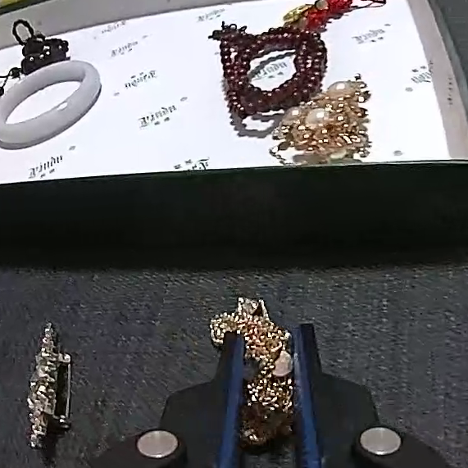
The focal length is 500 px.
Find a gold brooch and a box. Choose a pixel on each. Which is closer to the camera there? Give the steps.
Gold brooch: at (329, 127), depth ≈ 18.1 cm
Box: at (161, 179), depth ≈ 14.8 cm
Depths: 14.8 < 18.1
Closer: box
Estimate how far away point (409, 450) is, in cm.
7.5
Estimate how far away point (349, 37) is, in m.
0.252
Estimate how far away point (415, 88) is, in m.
0.214
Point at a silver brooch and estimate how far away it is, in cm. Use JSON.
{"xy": [51, 382], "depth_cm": 13.7}
